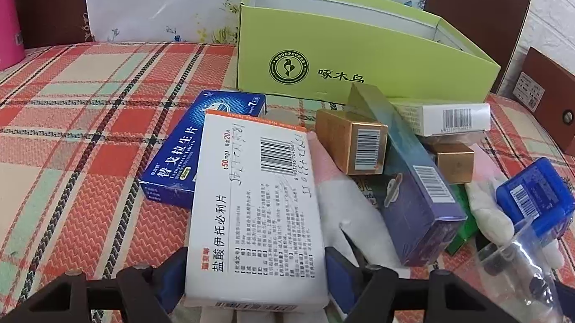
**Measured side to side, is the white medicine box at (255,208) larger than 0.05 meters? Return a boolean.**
True

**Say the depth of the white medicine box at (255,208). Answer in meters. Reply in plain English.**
The white medicine box at (255,208) has a depth from the camera of 0.147 meters.

